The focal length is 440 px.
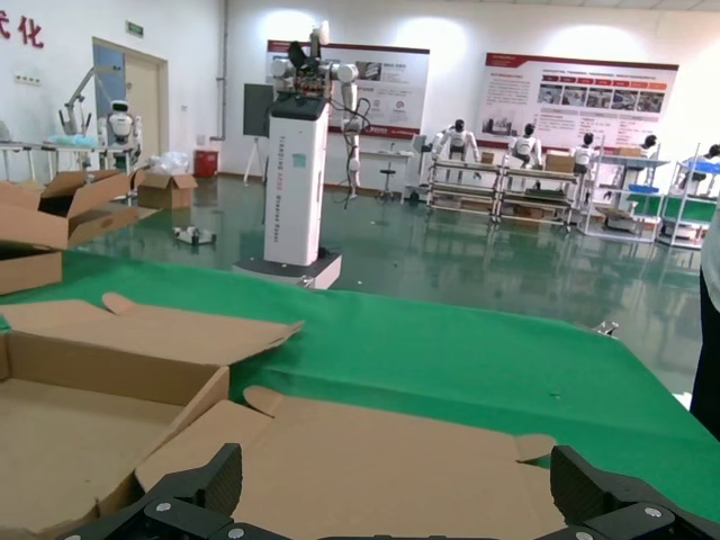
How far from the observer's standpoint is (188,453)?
31.7 cm

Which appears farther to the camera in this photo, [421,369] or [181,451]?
[421,369]

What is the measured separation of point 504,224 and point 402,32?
10.507 feet

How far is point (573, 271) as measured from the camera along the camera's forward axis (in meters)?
4.245

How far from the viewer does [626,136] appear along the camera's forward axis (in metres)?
6.211

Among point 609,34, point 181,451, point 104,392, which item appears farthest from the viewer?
point 609,34

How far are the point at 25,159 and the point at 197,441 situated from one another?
527.6cm

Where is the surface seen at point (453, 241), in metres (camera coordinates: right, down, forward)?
(1.014, -0.348, 4.896)

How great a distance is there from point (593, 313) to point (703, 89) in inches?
189.77

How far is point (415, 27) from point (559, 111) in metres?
2.420

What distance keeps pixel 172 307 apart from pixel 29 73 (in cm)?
555.4

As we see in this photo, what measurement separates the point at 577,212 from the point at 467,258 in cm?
274.1

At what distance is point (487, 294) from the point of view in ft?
11.305

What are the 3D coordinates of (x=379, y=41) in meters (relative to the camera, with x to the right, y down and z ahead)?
(0.257, -3.441, 6.508)

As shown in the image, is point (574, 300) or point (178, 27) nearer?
point (574, 300)

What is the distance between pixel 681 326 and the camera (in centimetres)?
318.9

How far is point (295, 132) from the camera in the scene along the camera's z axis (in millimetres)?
2448

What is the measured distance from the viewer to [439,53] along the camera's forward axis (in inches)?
252.31

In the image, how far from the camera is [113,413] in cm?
41.8

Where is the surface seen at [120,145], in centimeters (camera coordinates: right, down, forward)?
(-297.6, -156.6, 538.7)

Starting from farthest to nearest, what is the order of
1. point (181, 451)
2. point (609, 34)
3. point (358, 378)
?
point (609, 34)
point (358, 378)
point (181, 451)

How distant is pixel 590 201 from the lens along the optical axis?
19.617ft

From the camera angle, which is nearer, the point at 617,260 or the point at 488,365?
the point at 488,365
